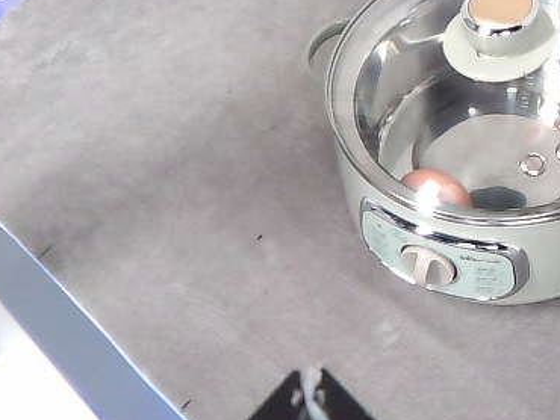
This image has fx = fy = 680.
Could you figure out which of the surface at (176, 89) and the lid at (513, 74) is farther away? Answer in a sentence. Of the surface at (176, 89) and the lid at (513, 74), the more distant from the viewpoint is the surface at (176, 89).
I need to know: is the surface at (200, 24) over 37 cm from the camera? yes
I'd like to know the distance between the lid at (513, 74) and the surface at (457, 88). Answer in centimeters. Answer in a sentence. The real-world distance between the lid at (513, 74) and the surface at (457, 88) is approximately 14.9 cm.
how far the surface at (200, 24) from the surface at (188, 301)
Answer in centimeters. Answer in a sentence. The surface at (200, 24) and the surface at (188, 301) sit about 33.7 cm from each other.
From where this photo was taken, how far away is the surface at (188, 301) (centimeters)? Answer in a sentence. The depth of the surface at (188, 301) is 58.9 cm.
